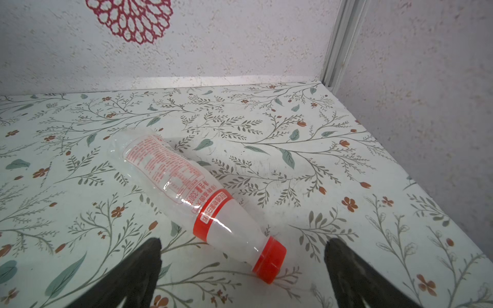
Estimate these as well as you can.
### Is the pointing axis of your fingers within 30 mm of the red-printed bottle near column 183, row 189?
no

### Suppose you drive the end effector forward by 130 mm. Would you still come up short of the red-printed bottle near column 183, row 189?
no

